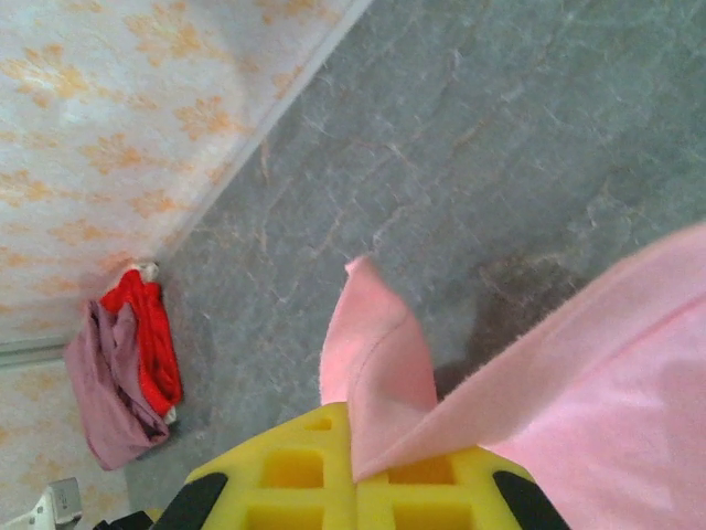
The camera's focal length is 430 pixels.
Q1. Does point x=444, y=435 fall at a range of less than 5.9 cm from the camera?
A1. No

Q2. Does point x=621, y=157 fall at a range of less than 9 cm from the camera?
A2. No

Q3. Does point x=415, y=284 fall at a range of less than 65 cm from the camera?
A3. Yes

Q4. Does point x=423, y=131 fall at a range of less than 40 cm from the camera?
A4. Yes

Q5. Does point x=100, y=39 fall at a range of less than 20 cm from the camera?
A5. No

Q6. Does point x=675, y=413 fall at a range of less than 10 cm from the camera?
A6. No

